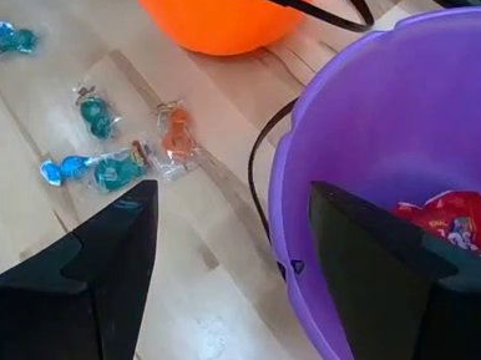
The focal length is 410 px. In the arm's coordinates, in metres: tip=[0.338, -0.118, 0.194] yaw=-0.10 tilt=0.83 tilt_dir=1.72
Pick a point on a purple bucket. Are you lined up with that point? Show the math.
Purple bucket: at (454, 104)
Spot straight below the gripper: (271, 242)
Offset right in the picture: about 0.104 m
Offset up in the picture: about 0.085 m
Picture right, in the arm's axes = (cos(yaw), sin(yaw)) = (cos(-0.10), sin(-0.10)) = (0.995, -0.100)
Picture up, in the arm's axes = (-sin(yaw), cos(yaw)) = (0.100, 0.995)
Move = offset right * picture right + offset up * picture up = 0.104 * (0.995, -0.100) + 0.085 * (0.100, 0.995) = (0.112, 0.074) m
New position = tip + move = (0.338, -0.118) + (0.112, 0.074) = (0.450, -0.044) m
Distance to move = sqrt(0.112^2 + 0.074^2) = 0.134 m
Lined up (within 0.02 m)? 0.134 >= 0.02, so no
